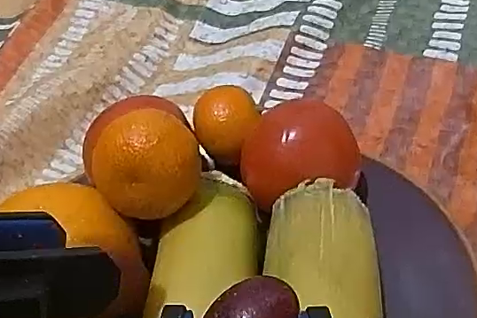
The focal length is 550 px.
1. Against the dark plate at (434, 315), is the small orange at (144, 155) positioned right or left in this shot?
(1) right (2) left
2
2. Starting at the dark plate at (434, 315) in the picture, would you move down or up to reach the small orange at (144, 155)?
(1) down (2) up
2
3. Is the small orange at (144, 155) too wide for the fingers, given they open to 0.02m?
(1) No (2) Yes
2
